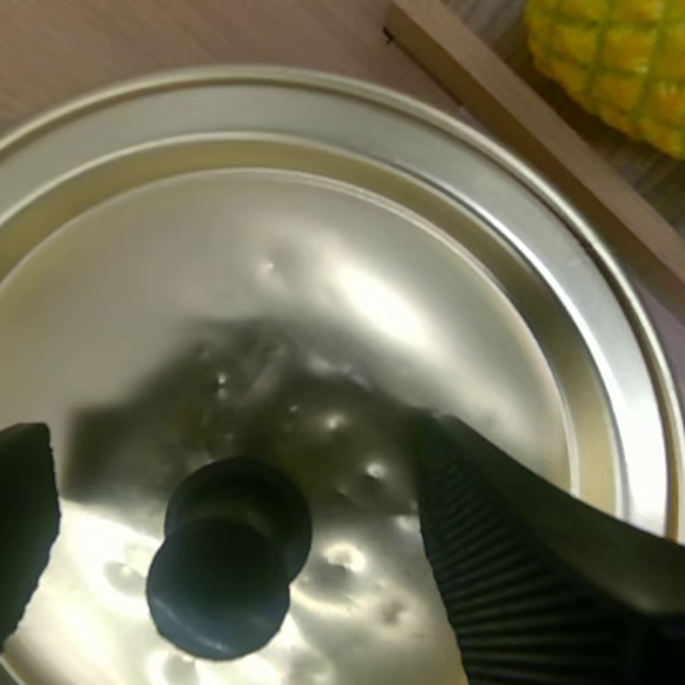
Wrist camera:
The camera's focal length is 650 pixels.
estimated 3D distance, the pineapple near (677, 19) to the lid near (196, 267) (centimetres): 10.6
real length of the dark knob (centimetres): 3.5
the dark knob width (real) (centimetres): 2.1
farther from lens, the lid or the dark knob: lid
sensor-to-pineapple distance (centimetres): 12.5
